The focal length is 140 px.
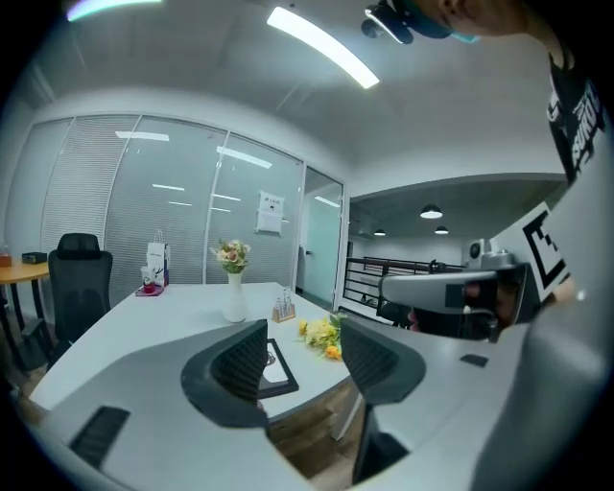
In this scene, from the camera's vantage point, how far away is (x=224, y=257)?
47.0 centimetres

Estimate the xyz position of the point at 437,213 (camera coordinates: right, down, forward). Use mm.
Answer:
(3031, -761, 2611)

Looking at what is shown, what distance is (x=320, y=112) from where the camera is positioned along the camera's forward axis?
2.07 meters

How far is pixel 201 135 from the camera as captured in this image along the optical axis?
3.889ft

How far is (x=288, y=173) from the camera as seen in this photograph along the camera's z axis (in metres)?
1.88

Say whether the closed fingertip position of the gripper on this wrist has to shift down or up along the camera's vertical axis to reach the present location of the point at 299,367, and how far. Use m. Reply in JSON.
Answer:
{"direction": "down", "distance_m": 0.270}

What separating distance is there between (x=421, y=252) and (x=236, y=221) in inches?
229.59

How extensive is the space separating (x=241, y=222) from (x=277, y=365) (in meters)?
1.51

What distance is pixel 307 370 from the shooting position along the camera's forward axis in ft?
1.01

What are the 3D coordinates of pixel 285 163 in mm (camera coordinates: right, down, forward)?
(-293, -1157, 1844)

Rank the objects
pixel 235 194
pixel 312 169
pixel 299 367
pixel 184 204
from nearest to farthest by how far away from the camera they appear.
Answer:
pixel 299 367
pixel 184 204
pixel 235 194
pixel 312 169

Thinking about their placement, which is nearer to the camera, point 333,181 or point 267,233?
point 267,233

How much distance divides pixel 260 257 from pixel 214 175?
107.2 centimetres

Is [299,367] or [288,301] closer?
[299,367]

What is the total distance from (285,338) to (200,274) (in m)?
1.33

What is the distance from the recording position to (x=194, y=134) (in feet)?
3.71

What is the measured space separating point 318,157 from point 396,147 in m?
1.35

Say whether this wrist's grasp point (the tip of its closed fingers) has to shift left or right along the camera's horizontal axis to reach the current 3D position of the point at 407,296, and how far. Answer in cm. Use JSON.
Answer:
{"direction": "right", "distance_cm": 7.6}

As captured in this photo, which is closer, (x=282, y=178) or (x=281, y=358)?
(x=281, y=358)

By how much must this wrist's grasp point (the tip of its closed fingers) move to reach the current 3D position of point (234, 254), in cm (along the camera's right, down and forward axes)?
(-26.6, -2.3, 37.7)

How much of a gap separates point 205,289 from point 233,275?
21.44 inches

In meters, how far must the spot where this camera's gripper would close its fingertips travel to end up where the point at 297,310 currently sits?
0.66

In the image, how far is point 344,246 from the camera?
8.285 feet

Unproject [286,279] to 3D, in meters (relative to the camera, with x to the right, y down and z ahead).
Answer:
(-0.272, 0.453, 1.919)

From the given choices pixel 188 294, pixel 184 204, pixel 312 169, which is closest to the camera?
pixel 188 294

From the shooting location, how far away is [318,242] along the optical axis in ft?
9.50

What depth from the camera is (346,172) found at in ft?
8.59
